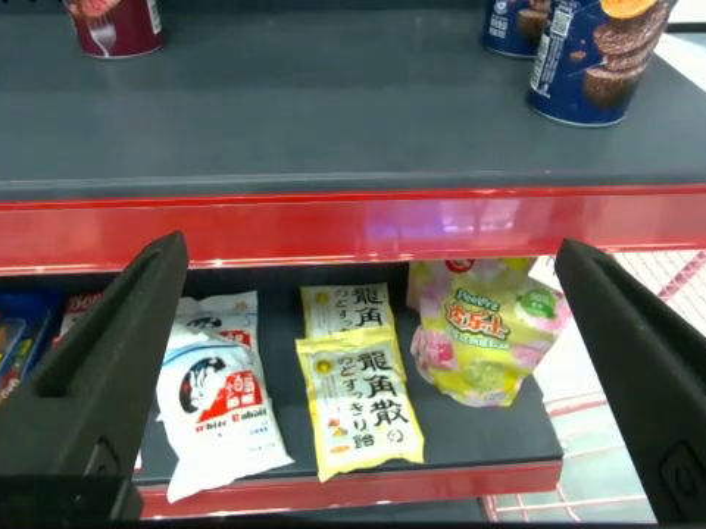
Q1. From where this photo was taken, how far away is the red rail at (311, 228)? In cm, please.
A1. Its depth is about 25.9 centimeters.

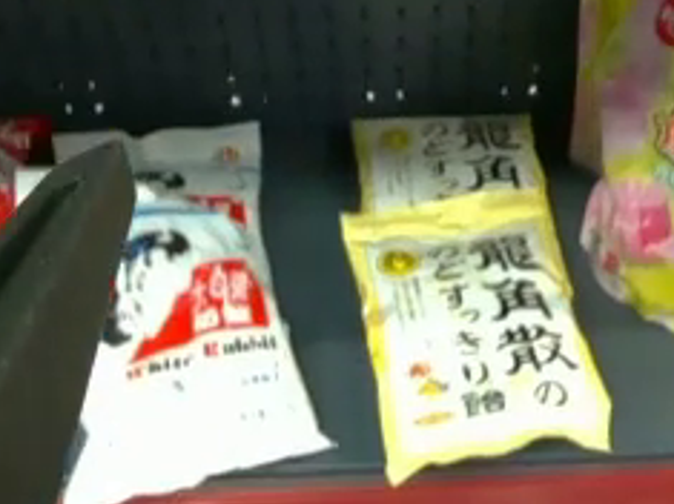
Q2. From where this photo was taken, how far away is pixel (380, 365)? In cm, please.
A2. Its depth is about 52.3 centimeters.

